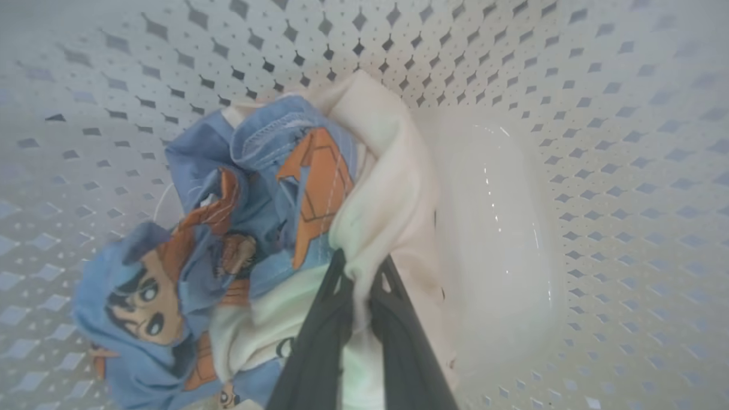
Depth ordering question: the surface at column 145, row 26 in front of the surface at column 214, row 173 relative to the camera? Return a boolean.
true
Please report the distance between the lens and the surface at column 242, row 159. No need to be exact. Say it as you would aloud.
one hundred forty-three millimetres
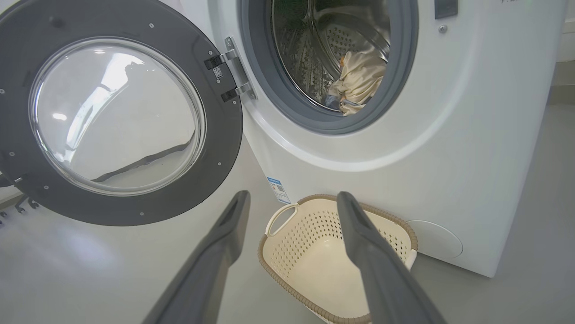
Depth ordering question: the clothes at column 360, row 81 in front of the surface at column 484, row 34 relative to the camera? Return a boolean.
false
Please report the distance between the lens and the surface at column 179, row 256. No need to be exact. Say it as you would aloud.
seven hundred sixty-two millimetres
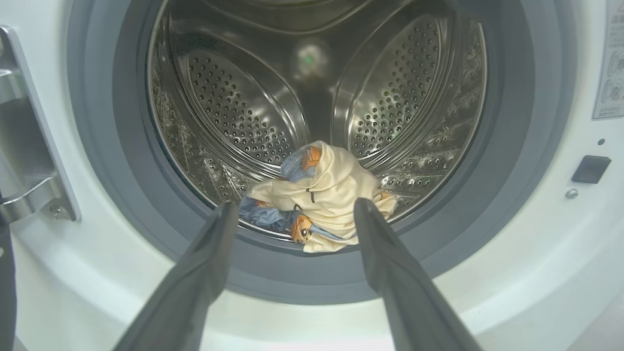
Depth ordering question: the surface at column 72, row 235 in front of the surface at column 52, row 42 relative to the camera? Return a boolean.
false
Please report the distance between the lens and the steel hinge at column 11, row 127. No need to be exact. Say it as you would aloud.
one hundred seventy-five millimetres
